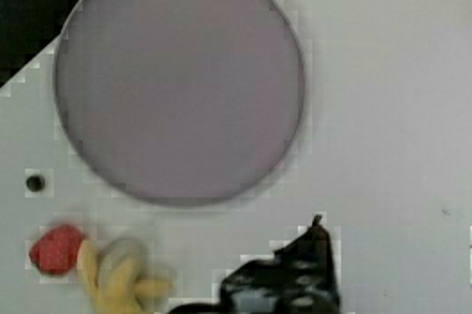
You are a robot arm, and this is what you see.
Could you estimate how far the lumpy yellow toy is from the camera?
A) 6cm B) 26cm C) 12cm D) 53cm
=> D) 53cm
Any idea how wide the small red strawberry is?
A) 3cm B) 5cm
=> B) 5cm
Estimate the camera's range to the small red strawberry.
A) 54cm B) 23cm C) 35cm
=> A) 54cm
